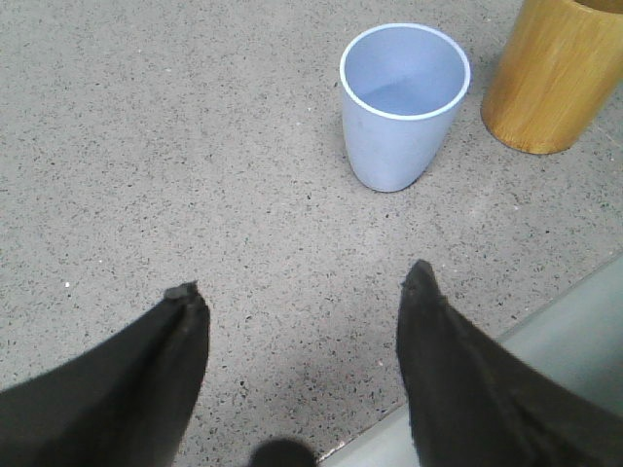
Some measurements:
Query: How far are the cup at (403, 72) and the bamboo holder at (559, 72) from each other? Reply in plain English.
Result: My estimate is 9.9 cm.
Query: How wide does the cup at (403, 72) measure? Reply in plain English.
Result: Somewhere near 6.8 cm.
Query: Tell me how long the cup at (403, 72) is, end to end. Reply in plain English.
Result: Probably 11.3 cm.
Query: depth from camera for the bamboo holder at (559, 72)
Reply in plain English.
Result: It's 31.2 cm away.
